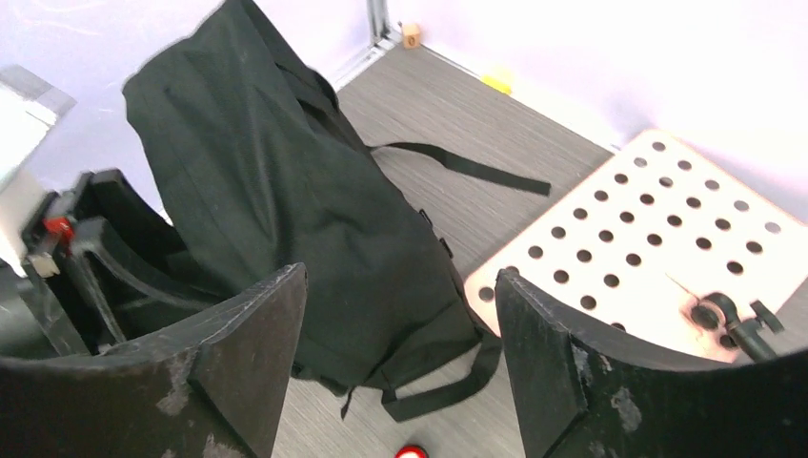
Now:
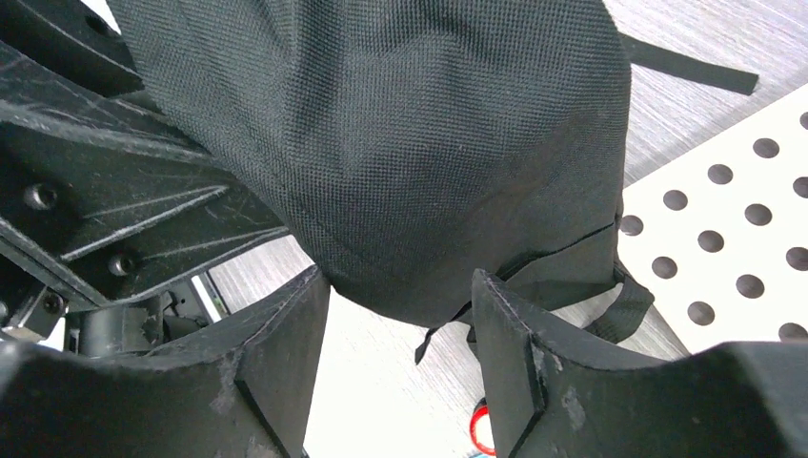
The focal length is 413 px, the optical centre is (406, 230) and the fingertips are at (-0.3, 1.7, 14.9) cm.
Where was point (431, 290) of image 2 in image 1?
[353, 352]
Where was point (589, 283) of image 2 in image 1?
[462, 341]
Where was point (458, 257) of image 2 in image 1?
[363, 331]
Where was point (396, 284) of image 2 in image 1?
[326, 351]
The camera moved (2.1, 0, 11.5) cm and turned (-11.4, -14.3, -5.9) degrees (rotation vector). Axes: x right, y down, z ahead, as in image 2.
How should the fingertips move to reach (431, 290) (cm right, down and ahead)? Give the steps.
Match in image 1: (353, 352)
Lens distortion: small
Corrected for the turn = (353, 352) rotated by (11.4, 14.3, 5.9) degrees = (449, 265)
Parallax in y = 265 − 290 = -25 px
Pixels from centre = 265 − 230 = 35 px
Depth = (focal length × move down − pixels from centre × move ahead) ÷ parallax = (413 × 0 − 35 × 11.5) ÷ (-25) = (0 − 402.5) ÷ (-25) = -402.5 ÷ (-25) = 16.1 cm
Right of the camera = (x − centre x) × depth ÷ focal length = (431 − 406) × 16.1 ÷ 413 = 1.0 cm
Down from the camera = (y − centre y) × depth ÷ focal length = (290 − 230) × 16.1 ÷ 413 = 2.3 cm
From the fingertips = (right, down, depth) − fingertips = (1.0, 2.3, 16.1) − (-0.3, 1.7, 14.9) = (1.3, 0.6, 1.2) cm
If I closed now, would that point be between the fingertips? maybe
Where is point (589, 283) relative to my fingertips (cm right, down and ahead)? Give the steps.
Match in image 1: (462, 341)
Lens distortion: small
Corrected for the turn = (462, 341) rotated by (11.4, 14.3, 5.9) degrees = (561, 271)
Parallax in x = 561 − 589 = -28 px
Pixels from centre = 561 − 406 = 155 px
Depth = (focal length × move right − pixels from centre × move ahead) ÷ parallax = (413 × 2.1 − 155 × 11.5) ÷ (-28) = (867.3 − 1782.5) ÷ (-28) = -915.2 ÷ (-28) = 32.7 cm
Right of the camera = (x − centre x) × depth ÷ focal length = (589 − 406) × 32.7 ÷ 413 = 14.5 cm
Down from the camera = (y − centre y) × depth ÷ focal length = (283 − 230) × 32.7 ÷ 413 = 4.2 cm
From the fingertips = (right, down, depth) − fingertips = (14.5, 4.2, 32.7) − (-0.3, 1.7, 14.9) = (14.8, 2.5, 17.8) cm
If I closed now, would that point be between the fingertips? no
